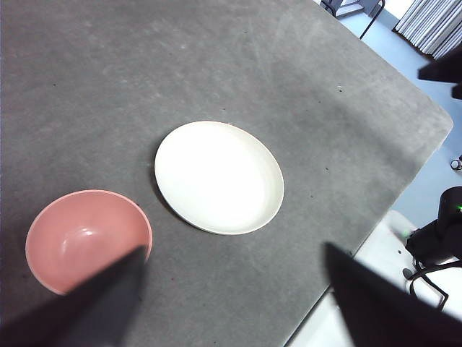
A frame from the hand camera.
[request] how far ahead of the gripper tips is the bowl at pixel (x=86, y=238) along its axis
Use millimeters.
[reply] The bowl at pixel (x=86, y=238): 239 millimetres.
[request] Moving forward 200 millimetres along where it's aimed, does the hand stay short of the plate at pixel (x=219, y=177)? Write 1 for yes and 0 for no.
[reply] 1
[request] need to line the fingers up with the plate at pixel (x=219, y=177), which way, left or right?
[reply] Left.
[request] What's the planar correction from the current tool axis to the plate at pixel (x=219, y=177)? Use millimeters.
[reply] It's 28 millimetres to the left and 113 millimetres down in the gripper's frame.
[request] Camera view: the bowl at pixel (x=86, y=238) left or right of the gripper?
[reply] Pretty sure it's left.
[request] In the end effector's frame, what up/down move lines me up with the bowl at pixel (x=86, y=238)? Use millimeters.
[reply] The up/down offset of the bowl at pixel (x=86, y=238) from the tool axis, in the gripper's own frame, is 140 millimetres down.
